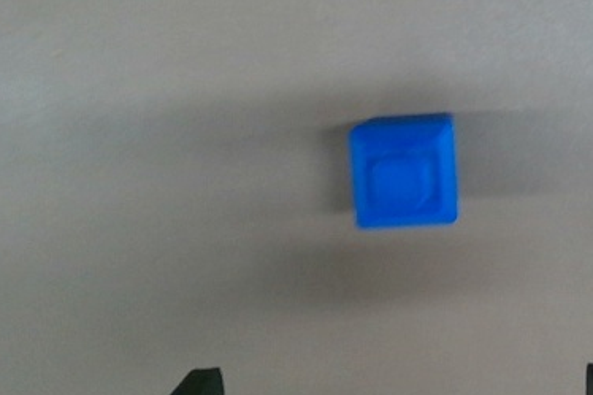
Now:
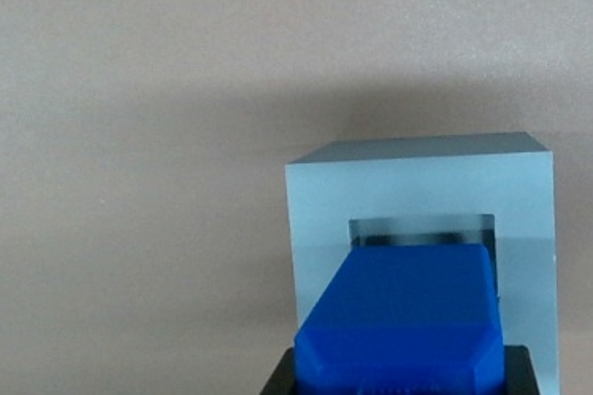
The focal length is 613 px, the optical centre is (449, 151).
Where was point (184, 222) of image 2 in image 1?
out of view
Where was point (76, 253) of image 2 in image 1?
[559, 209]
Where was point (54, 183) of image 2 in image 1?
[543, 149]
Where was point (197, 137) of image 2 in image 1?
out of view
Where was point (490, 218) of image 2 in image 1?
out of view
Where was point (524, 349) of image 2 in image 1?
on the gripper
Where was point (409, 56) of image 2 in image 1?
out of view
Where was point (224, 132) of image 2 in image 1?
out of view
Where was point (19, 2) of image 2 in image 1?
out of view
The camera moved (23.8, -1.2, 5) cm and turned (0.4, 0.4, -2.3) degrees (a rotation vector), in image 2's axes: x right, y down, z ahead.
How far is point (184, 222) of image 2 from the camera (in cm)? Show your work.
Match in image 1: out of view, so can't triangulate
Depth by eye ~ 29.0 cm
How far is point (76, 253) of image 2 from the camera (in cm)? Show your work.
Match in image 1: (559, 209)
Lens distortion: small
Corrected for the turn = (559, 209) rotated by (-0.4, -0.4, 2.3) degrees = (552, 218)
Shift in x = 552 - 76 = 476 px
Pixels from centre = 552 - 449 = 103 px
Depth = (focal length * move right - pixels from centre * move ahead) / shift = (613 * 23.8 - 103 * 5) / 476 = (14589.4 - 515) / 476 = 14074.4 / 476 = 29.6 cm
